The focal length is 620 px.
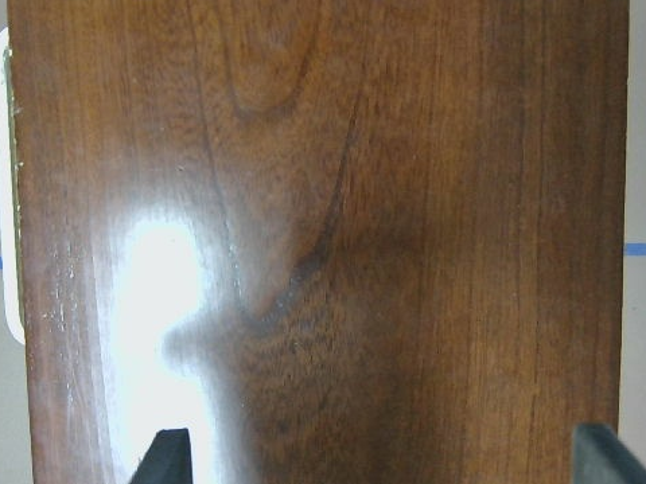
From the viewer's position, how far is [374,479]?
276mm

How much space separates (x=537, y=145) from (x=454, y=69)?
0.047 m

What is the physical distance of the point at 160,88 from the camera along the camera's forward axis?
0.832ft

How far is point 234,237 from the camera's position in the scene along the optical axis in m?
0.262

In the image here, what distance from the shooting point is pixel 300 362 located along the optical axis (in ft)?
0.881

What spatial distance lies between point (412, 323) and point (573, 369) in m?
0.073

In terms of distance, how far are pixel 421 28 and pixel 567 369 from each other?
0.157 metres

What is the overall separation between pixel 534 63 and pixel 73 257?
0.683 ft

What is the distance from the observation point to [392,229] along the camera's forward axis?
0.262m

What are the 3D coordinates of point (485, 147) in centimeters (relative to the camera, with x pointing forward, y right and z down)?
(25.7, 6.8, -4.0)

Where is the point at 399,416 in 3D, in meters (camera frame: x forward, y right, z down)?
(0.272, 0.033, 0.075)

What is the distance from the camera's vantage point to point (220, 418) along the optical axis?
0.891 feet

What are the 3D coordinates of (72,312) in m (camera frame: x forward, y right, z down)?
(0.265, -0.106, 0.030)

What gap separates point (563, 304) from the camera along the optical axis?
266mm

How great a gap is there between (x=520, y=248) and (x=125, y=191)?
16.7 centimetres

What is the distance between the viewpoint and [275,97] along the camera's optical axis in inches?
10.01

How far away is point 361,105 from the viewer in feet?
0.837

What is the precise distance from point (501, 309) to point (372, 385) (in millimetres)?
64
